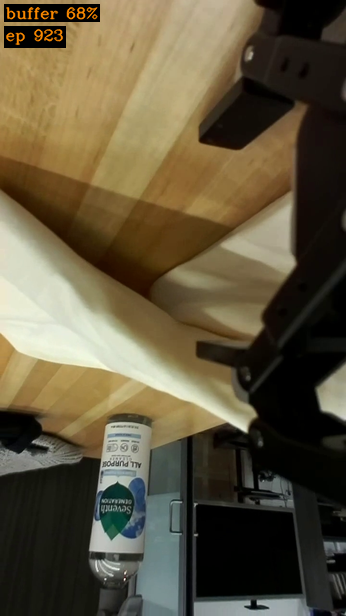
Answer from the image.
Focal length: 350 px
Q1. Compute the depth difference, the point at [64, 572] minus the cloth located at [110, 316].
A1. roughly 67.7 cm

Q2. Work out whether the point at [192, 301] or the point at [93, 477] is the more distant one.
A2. the point at [93, 477]

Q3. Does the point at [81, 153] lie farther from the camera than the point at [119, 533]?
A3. no

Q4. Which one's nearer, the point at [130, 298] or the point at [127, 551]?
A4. the point at [130, 298]

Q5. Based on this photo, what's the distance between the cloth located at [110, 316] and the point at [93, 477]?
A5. roughly 96.1 cm

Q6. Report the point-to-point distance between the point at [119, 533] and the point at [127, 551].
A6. roughly 2.2 cm

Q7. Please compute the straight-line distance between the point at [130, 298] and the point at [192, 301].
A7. roughly 4.7 cm

